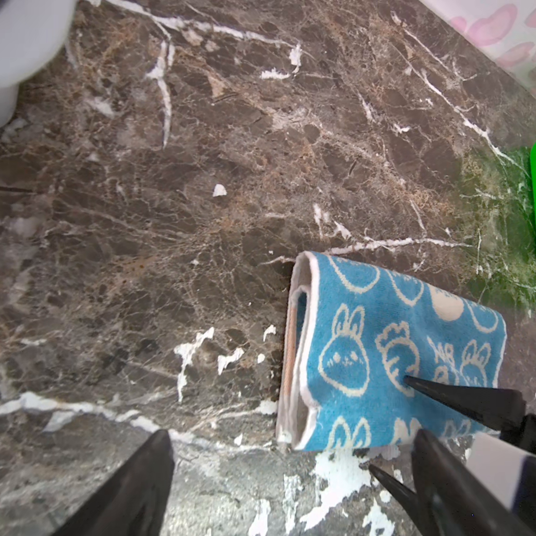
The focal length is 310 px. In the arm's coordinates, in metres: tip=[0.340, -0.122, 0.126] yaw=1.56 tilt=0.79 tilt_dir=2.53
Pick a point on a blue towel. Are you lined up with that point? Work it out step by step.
Blue towel: pixel (375, 326)
Going straight down, the gripper lands at: (193, 385)
Error right in the picture ≈ 0.138 m
Error up in the picture ≈ 0.033 m
Picture right, in the arm's axes = (cos(yaw), sin(yaw)) = (cos(1.56), sin(1.56)) = (0.011, 1.000)
Picture up, in the arm's axes = (-sin(yaw), cos(yaw)) = (-1.000, 0.011)
Move = error right × picture right + error up × picture up = 0.138 × (0.011, 1.000) + 0.033 × (-1.000, 0.011) = (-0.031, 0.138) m
New position = tip + move = (0.340, -0.122) + (-0.031, 0.138) = (0.309, 0.016) m
Length of the move = √((-0.031)² + 0.138²) = 0.141 m
Lined up (within 0.02 m)? 0.141 ≥ 0.02, so no
